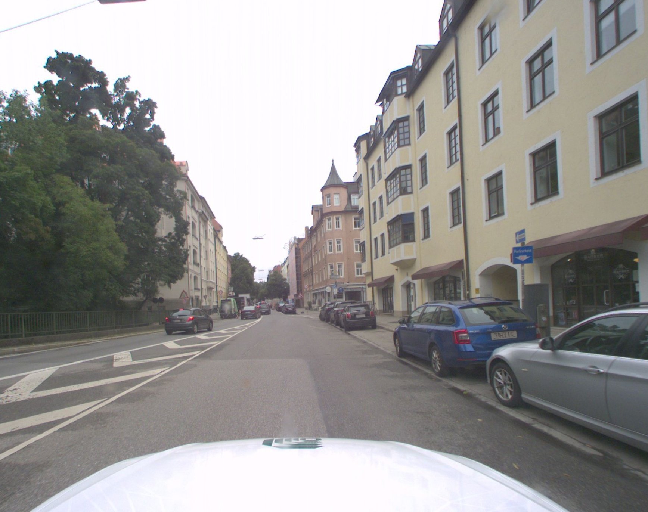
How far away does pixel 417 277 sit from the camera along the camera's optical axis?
22702mm

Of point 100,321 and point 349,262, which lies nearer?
point 100,321

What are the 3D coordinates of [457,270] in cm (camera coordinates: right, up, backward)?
(685, -83, -1981)

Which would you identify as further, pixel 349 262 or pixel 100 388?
pixel 349 262

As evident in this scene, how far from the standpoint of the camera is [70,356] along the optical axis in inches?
427

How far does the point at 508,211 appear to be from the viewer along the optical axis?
626 inches

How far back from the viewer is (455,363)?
6.75m

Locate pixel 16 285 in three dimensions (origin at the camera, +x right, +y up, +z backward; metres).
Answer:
(-17.75, -1.65, -19.13)

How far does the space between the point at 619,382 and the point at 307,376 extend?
16.9 ft

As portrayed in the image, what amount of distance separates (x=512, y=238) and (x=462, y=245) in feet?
12.3

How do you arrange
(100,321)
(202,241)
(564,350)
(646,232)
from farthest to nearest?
(202,241) → (100,321) → (646,232) → (564,350)

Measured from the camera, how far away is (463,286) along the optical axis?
19133 mm

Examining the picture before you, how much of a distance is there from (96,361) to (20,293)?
14.5 m

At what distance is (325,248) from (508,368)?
4914cm

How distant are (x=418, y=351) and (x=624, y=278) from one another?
7186 millimetres

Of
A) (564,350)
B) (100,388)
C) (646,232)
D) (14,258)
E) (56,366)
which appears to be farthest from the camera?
(14,258)

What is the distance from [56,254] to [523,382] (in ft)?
76.2

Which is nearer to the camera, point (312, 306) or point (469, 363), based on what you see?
point (469, 363)

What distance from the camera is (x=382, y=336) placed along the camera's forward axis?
50.5 feet

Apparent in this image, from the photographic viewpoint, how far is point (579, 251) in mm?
12945

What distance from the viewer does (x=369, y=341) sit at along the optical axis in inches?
557

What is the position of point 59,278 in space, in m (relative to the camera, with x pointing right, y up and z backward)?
(-16.12, -1.32, -20.55)

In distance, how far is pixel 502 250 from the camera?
1620 cm
